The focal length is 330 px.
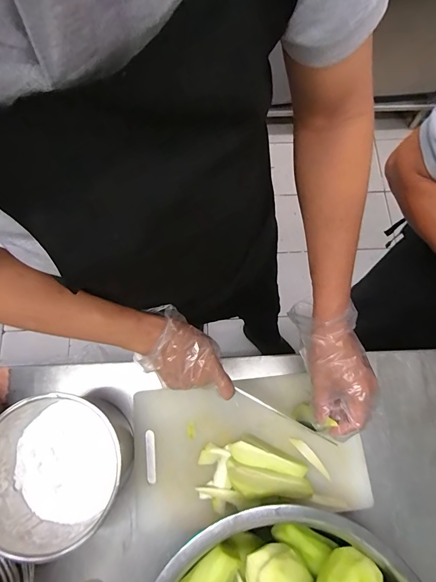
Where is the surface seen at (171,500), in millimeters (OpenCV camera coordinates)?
(-73, 334, 529)

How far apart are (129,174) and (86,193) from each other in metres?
0.032

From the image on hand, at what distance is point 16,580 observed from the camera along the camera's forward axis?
427mm

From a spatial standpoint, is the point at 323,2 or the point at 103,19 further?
the point at 323,2

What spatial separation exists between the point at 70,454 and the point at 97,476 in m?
0.058

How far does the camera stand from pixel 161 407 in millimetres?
556

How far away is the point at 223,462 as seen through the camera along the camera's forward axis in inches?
20.92

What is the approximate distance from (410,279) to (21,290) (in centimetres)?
70.7

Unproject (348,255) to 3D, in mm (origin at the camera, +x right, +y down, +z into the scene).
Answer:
(159, -43, 396)

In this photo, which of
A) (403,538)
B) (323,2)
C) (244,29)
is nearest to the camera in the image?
(244,29)

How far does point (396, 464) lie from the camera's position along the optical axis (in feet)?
1.777

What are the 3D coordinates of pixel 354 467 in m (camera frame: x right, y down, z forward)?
(0.222, 0.284, 0.530)

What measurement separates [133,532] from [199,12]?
64.7 cm

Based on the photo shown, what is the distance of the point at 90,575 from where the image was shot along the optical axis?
0.512m

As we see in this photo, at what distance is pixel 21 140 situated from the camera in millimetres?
186

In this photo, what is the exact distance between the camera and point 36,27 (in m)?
0.151

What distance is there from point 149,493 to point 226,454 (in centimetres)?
13.9

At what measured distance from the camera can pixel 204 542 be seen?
1.320 ft

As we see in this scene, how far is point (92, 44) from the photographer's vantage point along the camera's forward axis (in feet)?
0.553

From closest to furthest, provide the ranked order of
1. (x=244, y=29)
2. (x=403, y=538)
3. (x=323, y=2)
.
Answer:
(x=244, y=29) → (x=323, y=2) → (x=403, y=538)

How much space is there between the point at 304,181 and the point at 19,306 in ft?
1.195

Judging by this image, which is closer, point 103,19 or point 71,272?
point 103,19

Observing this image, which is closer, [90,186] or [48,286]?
[90,186]
